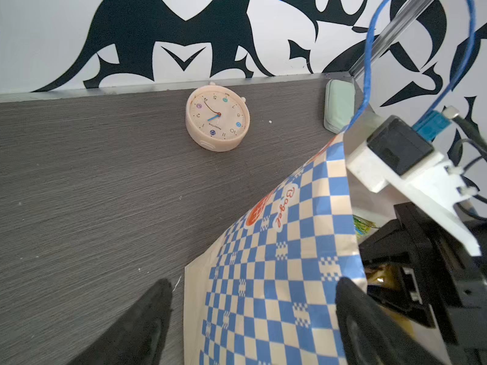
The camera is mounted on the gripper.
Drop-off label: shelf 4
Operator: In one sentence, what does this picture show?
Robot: A blue and cream checked bag is in front of the camera above a dark wood-look surface, with a small round clock and robotic equipment nearby.
Operator: how far till the fingertips are even with the checked paper bag seen at (268, 284)
Robot: 2 in.
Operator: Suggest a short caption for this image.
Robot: Checked bag and round clock by a robot
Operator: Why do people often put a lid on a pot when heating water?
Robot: A lid keeps the heat in, so the water boils faster.
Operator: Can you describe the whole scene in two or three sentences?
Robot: A bag with a blue and cream checkered pattern fills the lower middle of the view, with dark gripper fingers at the bottom edge. Behind it, a small pale round clock sits on a dark wood-look surface. White material with bold black shapes runs along the back, and black and white robotic parts with blue cables are on the right.
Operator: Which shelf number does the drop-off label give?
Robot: Shelf 4
